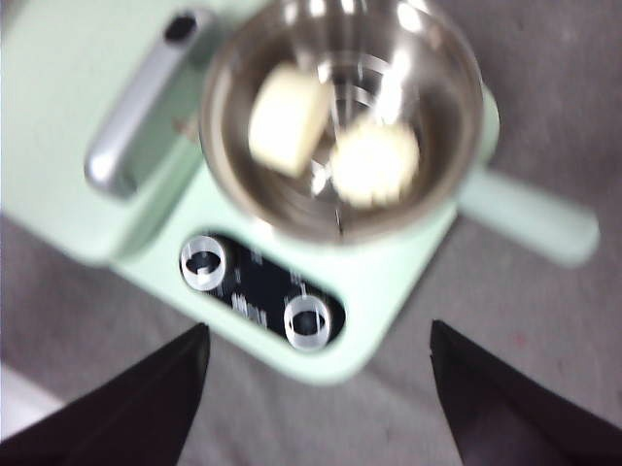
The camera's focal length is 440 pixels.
> Report the depth value at the steamer at (x=342, y=208). Reply in plain English.
Approximately 26.3cm.
> Has the loaf at (x=289, y=118) got more than 10cm of space between it and the camera? (Y/N)
Y.
> Between the steamer at (x=342, y=208) and the loaf at (x=289, y=118), how far is it? Reply in plain English.
About 6.2cm apart.
> Determine the distance from the point at (x=343, y=330) to the point at (x=173, y=411). Reply in plain English.
Somewhere around 22.7cm.
> What's the distance from my viewpoint to the point at (x=343, y=330)? Reply in plain English.
It's about 31.8cm away.
> The point at (x=464, y=60) — depth? Reply in plain English.
About 23.2cm.
> is the point at (x=104, y=373) more distant from the lens than the point at (x=502, y=411)
(Y/N)
Y.
